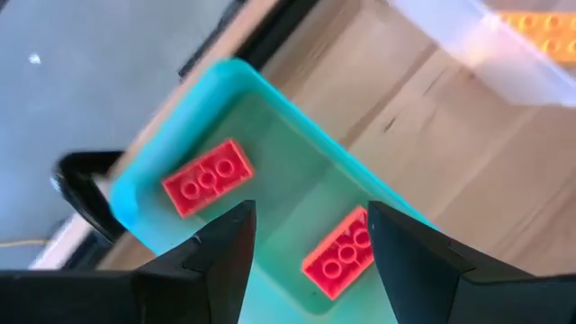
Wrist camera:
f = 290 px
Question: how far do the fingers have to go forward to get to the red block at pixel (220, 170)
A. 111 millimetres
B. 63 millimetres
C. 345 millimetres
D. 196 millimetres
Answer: A

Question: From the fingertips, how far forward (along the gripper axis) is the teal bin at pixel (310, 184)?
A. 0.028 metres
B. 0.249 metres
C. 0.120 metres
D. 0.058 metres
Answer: C

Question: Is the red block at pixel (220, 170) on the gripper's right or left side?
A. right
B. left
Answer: B

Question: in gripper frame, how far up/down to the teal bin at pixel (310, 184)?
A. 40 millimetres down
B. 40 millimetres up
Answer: A

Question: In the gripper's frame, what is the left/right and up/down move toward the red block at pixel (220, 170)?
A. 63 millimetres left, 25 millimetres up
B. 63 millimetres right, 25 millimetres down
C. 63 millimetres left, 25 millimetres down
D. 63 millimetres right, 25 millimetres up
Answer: C

